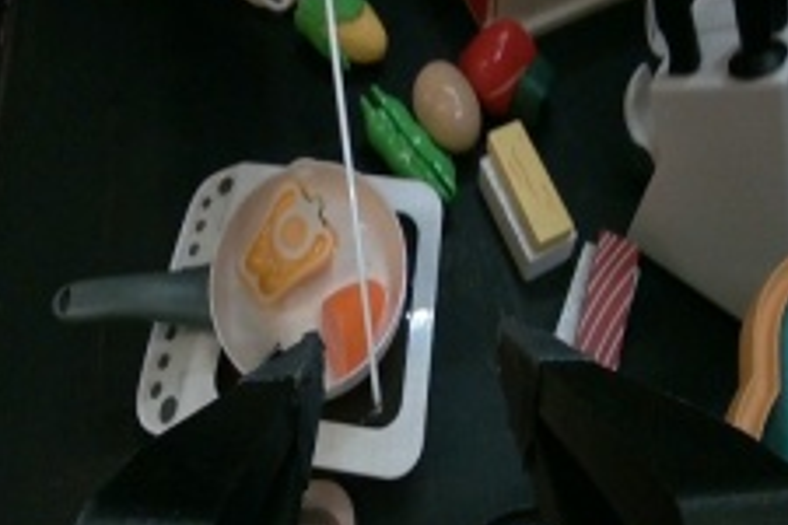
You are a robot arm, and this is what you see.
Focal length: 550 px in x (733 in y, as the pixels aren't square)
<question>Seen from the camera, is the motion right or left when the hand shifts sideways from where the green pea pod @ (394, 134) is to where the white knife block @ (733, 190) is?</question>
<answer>right</answer>
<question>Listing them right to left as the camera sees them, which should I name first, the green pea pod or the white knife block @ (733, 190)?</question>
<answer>the white knife block</answer>
